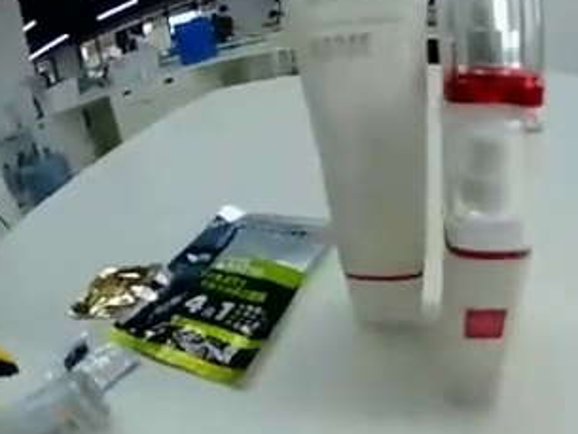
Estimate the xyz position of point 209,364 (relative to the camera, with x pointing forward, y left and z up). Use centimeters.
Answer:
(20.0, 4.4, -7.7)

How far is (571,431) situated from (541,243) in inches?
5.74

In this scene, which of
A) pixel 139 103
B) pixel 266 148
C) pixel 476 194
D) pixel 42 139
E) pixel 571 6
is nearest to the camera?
pixel 476 194

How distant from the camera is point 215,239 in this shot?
1.025 ft

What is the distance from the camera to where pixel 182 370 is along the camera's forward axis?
203 millimetres

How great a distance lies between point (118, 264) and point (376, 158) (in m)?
0.26

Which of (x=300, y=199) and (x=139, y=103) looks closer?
(x=300, y=199)

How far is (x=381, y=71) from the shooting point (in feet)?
0.46

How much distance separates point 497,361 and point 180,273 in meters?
0.22

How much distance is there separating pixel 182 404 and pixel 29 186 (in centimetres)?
372.4

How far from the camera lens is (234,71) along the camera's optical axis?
3.01 m

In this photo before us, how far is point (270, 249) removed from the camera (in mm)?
284

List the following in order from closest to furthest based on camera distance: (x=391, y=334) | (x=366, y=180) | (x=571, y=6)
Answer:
(x=366, y=180) < (x=391, y=334) < (x=571, y=6)

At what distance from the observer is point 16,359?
24.5 cm

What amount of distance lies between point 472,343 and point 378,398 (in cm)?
5.7

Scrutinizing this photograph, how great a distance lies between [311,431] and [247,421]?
1.25 inches

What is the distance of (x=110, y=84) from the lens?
295.7 cm

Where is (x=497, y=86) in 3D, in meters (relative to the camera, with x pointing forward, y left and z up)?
(0.118, -0.069, 0.048)

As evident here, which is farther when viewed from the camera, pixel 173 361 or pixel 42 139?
pixel 42 139

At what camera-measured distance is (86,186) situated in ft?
1.90

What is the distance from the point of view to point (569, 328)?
6.44 inches

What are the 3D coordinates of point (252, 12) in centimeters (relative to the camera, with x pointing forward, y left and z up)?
(512.5, 59.6, 292.9)

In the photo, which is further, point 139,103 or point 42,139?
point 42,139
